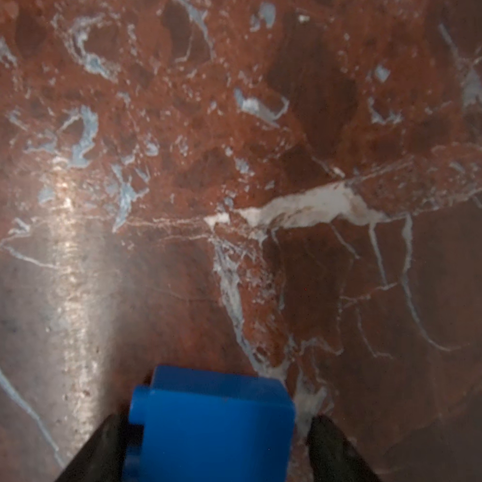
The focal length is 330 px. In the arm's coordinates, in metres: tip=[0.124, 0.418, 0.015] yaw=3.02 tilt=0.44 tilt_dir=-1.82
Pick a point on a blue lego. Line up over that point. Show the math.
Blue lego: at (207, 465)
Spot straight below the gripper: (208, 429)
Offset right in the picture ≈ -0.001 m
Offset up in the picture ≈ -0.003 m
Picture right, in the arm's axes = (cos(yaw), sin(yaw)) = (cos(3.02), sin(3.02)) = (-0.993, 0.121)
Picture up, in the arm's axes = (-sin(yaw), cos(yaw)) = (-0.121, -0.993)
Move = offset right × picture right + offset up × picture up = -0.001 × (-0.993, 0.121) + (-0.003) × (-0.121, -0.993) = (0.001, 0.003) m
Target = tip + move = (0.124, 0.418) + (0.001, 0.003) = (0.125, 0.421) m
Distance to move = √(0.001² + 0.003²) = 0.003 m
Already lined up (within 0.02 m)? 0.003 < 0.02, so yes
